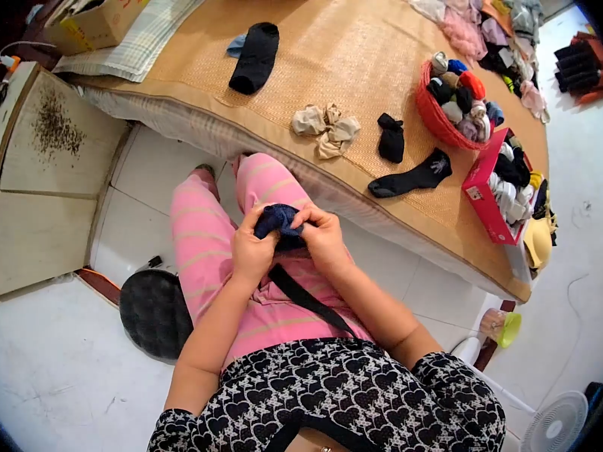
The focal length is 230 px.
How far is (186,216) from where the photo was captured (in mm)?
439

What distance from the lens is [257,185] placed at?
1.480 ft

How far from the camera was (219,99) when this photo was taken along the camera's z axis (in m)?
0.442

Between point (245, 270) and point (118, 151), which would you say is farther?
point (118, 151)

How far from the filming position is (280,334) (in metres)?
0.328

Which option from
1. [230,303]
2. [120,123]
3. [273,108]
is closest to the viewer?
[230,303]

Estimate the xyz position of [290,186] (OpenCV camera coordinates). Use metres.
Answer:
(-0.021, -0.079, 0.454)

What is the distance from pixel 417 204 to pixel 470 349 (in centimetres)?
133.6

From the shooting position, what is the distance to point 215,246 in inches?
17.07

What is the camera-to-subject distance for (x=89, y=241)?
0.781 m

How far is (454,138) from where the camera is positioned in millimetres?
464

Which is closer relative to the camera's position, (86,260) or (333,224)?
(333,224)

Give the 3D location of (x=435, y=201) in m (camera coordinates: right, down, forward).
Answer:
(0.347, -0.063, 0.529)

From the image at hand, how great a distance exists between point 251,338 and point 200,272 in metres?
0.160

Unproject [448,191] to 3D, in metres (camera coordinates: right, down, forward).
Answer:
(0.401, -0.092, 0.537)

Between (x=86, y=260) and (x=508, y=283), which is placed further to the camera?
(x=86, y=260)

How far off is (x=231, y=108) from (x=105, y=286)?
3.353ft

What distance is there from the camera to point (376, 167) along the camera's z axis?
1.669 ft

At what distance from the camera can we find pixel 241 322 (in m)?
0.365

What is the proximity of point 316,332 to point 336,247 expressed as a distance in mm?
137

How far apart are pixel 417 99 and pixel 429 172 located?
0.695ft

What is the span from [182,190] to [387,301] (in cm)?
45.9

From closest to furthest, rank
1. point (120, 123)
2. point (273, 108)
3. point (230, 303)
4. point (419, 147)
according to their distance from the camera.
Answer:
1. point (230, 303)
2. point (273, 108)
3. point (419, 147)
4. point (120, 123)
